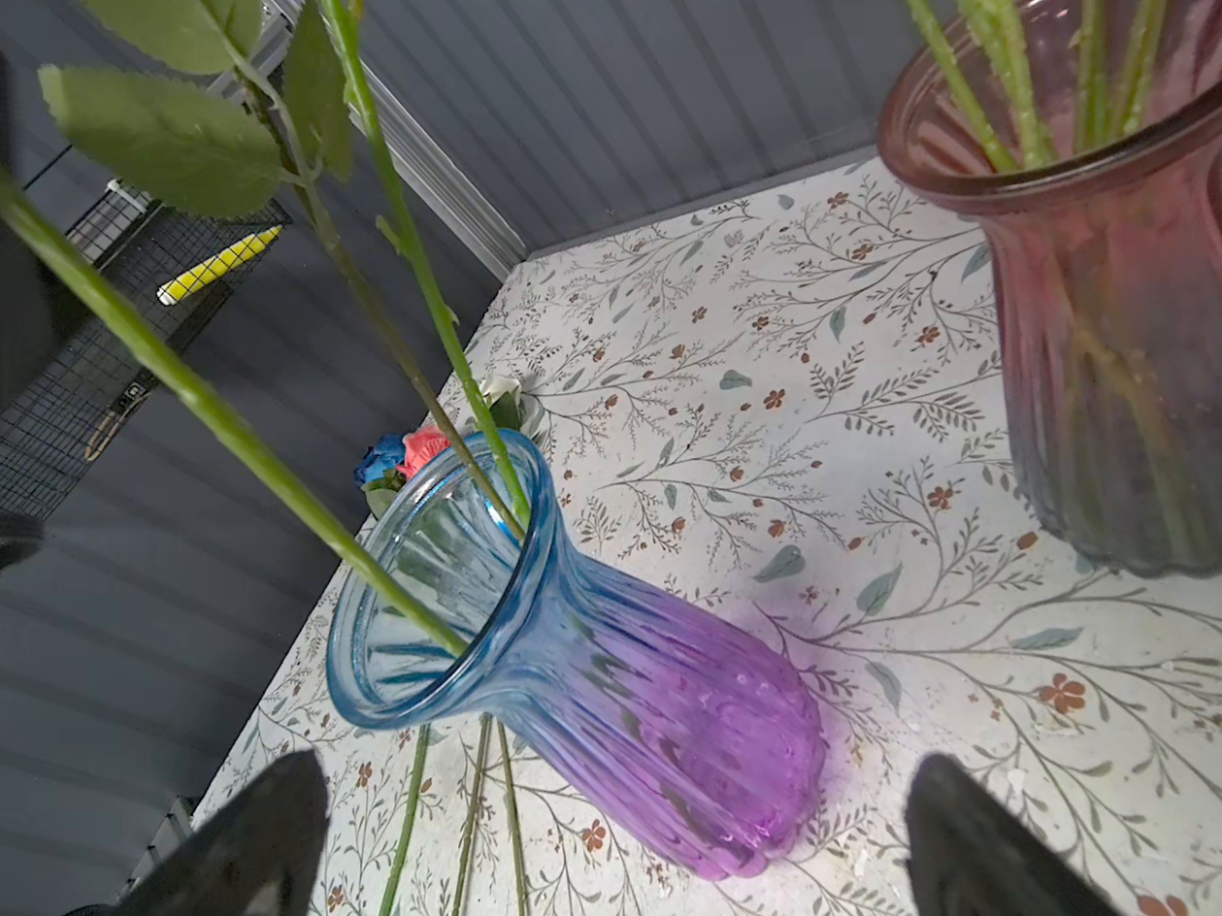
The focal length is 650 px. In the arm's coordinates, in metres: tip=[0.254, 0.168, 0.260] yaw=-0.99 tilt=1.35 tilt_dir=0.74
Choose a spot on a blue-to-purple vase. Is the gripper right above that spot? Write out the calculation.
Blue-to-purple vase: at (603, 688)
Spot straight below the gripper: below the picture
Gap right in the picture ≈ -0.072 m
Gap up in the picture ≈ 0.076 m
Picture right, in the arm's axes = (cos(yaw), sin(yaw)) = (cos(-0.99), sin(-0.99)) = (0.549, -0.836)
Picture up, in the arm's axes = (-sin(yaw), cos(yaw)) = (0.836, 0.549)
Move = gap right × picture right + gap up × picture up = -0.072 × (0.549, -0.836) + 0.076 × (0.836, 0.549) = (0.024, 0.102) m
Goal = tip + move = (0.254, 0.168) + (0.024, 0.102) = (0.278, 0.270) m
Distance to move = √(0.024² + 0.102²) = 0.105 m
Lined up (within 0.02 m)? 0.105 ≥ 0.02, so no
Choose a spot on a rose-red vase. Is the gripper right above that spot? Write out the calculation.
Rose-red vase: at (1130, 334)
Spot straight below the gripper: below the picture
Gap right in the picture ≈ 0.123 m
Gap up in the picture ≈ 0.127 m
Picture right, in the arm's axes = (cos(yaw), sin(yaw)) = (cos(-0.99), sin(-0.99)) = (0.549, -0.836)
Picture up, in the arm's axes = (-sin(yaw), cos(yaw)) = (0.836, 0.549)
Move = gap right × picture right + gap up × picture up = 0.123 × (0.549, -0.836) + 0.127 × (0.836, 0.549) = (0.174, -0.033) m
Goal = tip + move = (0.254, 0.168) + (0.174, -0.033) = (0.428, 0.135) m
Distance to move = √(0.174² + (-0.033)²) = 0.177 m
Lined up (within 0.02 m)? 0.177 ≥ 0.02, so no
